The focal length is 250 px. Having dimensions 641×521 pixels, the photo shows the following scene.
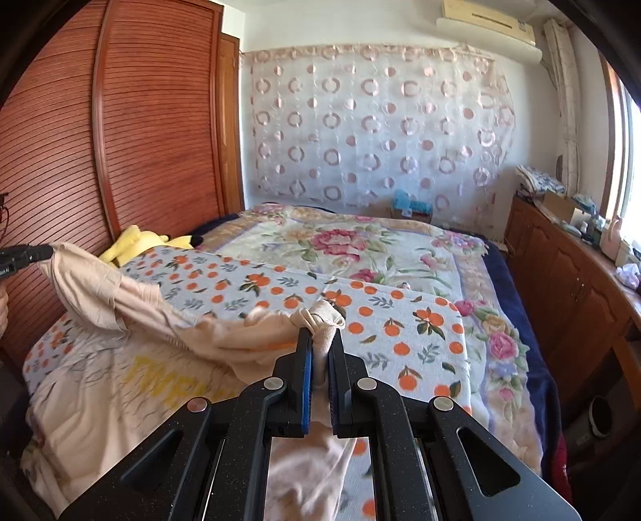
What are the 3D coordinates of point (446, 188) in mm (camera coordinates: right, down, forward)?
(970, -658, 1655)

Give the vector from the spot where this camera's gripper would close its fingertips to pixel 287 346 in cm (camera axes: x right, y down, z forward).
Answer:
(-2.0, 0.5, 0.8)

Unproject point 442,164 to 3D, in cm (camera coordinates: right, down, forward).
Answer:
(92.8, -82.7, 157.8)

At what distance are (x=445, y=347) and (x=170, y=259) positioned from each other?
0.537 m

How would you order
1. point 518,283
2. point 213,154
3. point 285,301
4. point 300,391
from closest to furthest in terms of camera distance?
point 300,391 → point 285,301 → point 213,154 → point 518,283

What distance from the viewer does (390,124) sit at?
1.564 meters

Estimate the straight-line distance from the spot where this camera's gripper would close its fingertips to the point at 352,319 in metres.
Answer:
0.206

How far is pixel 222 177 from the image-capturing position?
1.246 m

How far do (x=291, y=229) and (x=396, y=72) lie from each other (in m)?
1.448

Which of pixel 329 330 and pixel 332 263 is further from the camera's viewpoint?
pixel 332 263

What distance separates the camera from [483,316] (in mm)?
676

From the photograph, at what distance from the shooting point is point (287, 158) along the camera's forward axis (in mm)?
1950

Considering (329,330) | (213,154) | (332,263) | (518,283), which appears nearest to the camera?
(329,330)

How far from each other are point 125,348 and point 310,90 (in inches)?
80.80

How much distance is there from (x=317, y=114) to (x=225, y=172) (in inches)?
37.53

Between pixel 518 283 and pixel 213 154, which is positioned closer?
pixel 213 154

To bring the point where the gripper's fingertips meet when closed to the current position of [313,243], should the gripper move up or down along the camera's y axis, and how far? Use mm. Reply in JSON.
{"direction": "up", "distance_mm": 174}

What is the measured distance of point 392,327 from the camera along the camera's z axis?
317mm

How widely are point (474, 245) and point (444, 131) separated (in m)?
0.976

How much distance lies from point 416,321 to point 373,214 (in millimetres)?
1767

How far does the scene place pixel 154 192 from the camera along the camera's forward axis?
84.3 cm

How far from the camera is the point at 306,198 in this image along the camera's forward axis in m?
2.088

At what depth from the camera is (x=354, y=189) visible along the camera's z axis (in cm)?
192.3

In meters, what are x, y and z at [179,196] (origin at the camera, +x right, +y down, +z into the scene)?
(-0.664, -0.363, 0.994)

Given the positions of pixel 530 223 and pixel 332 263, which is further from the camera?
pixel 530 223

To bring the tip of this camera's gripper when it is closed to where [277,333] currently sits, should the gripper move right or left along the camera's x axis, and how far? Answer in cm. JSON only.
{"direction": "left", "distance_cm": 2.6}

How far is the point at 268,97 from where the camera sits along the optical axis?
1.680m
